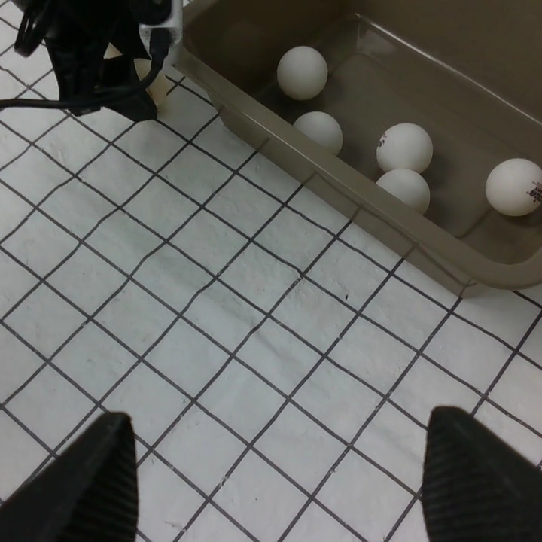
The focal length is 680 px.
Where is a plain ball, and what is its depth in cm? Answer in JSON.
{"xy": [403, 151], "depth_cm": 49.8}
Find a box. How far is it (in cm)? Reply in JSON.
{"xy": [480, 70], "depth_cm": 54.7}
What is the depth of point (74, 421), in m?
0.44
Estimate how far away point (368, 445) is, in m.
0.43
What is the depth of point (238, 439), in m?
0.43
